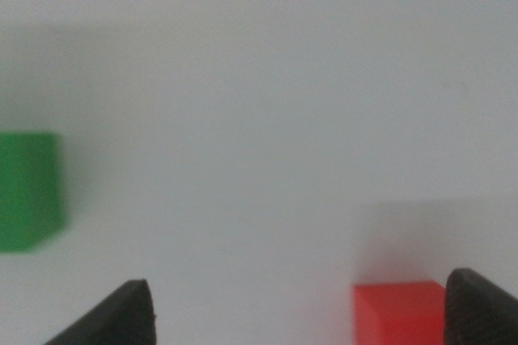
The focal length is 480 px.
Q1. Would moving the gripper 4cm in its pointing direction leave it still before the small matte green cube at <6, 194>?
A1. yes

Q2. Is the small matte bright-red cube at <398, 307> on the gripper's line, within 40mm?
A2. no

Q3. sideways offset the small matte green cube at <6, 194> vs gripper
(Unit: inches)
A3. left 5in

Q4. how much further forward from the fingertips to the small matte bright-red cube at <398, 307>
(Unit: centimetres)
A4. about 10cm

